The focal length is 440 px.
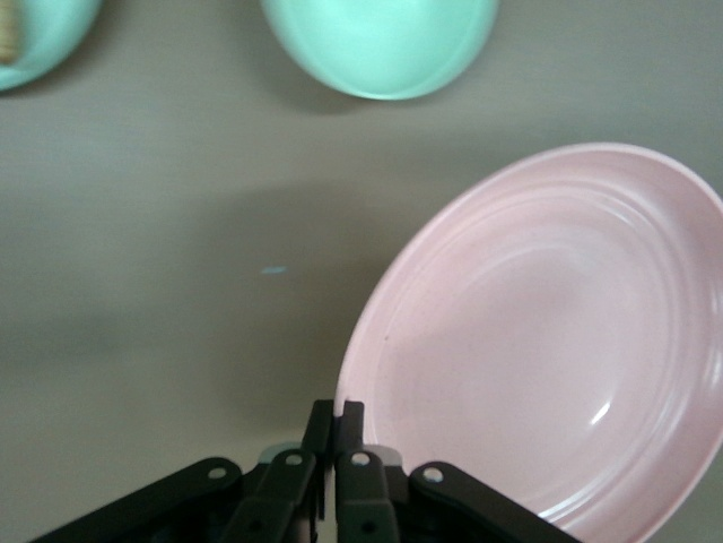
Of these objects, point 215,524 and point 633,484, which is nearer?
point 215,524

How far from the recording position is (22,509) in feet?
1.21

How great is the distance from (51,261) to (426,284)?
0.29m

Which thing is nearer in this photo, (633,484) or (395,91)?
(633,484)

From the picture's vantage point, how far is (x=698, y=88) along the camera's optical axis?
0.37 meters

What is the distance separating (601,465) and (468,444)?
0.08 meters

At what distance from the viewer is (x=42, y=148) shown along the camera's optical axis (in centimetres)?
29.8

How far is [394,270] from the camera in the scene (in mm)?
172

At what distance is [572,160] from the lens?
176 millimetres

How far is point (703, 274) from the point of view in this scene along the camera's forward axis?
21.1cm

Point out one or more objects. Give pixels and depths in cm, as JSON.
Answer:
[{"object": "pink plate", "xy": [542, 352], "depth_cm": 21.7}]

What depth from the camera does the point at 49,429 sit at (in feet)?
1.16

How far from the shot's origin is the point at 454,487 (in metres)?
0.11

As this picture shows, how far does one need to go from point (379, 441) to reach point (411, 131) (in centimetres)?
23.5

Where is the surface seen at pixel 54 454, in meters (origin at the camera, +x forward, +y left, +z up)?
(0.360, 0.257, -0.147)

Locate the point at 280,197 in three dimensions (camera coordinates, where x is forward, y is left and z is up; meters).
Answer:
(0.334, 0.064, 0.060)

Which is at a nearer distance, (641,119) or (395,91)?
(395,91)

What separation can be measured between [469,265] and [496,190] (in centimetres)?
3.5
